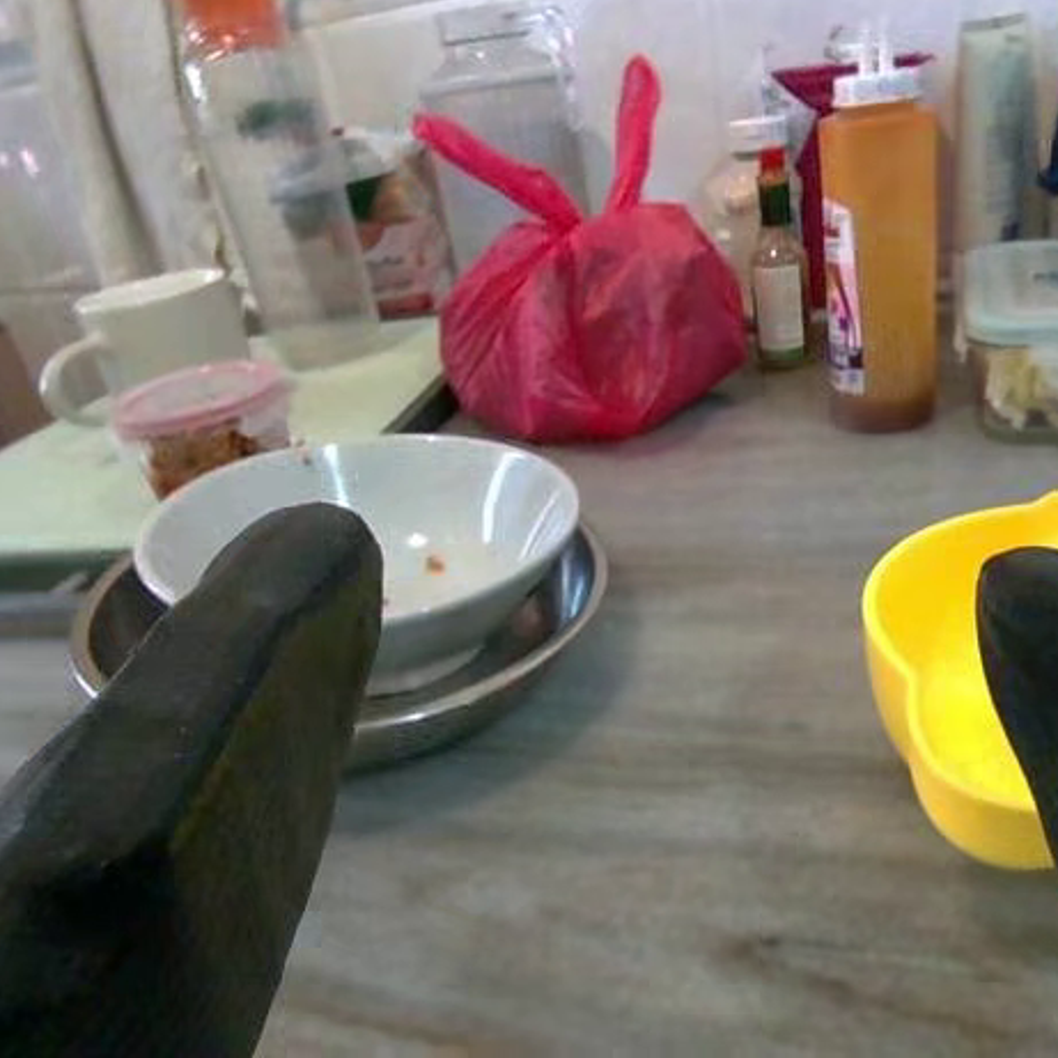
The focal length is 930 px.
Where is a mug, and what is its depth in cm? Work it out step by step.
Location: (159, 324)
Edge pixels: (39, 386), (237, 294)
Span in the image = √((237 − 39)² + (386 − 294)²) = 218 px
True span ≈ 12.2 cm
Depth = focal length × true span / span in the image = 930 × 12.2 / 218 = 52.0 cm
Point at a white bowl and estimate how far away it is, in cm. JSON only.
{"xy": [469, 517], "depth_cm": 37.5}
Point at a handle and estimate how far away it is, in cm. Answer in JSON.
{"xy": [56, 398], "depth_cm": 51.9}
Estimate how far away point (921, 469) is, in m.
0.434
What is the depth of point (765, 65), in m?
0.696
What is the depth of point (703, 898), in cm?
23.5
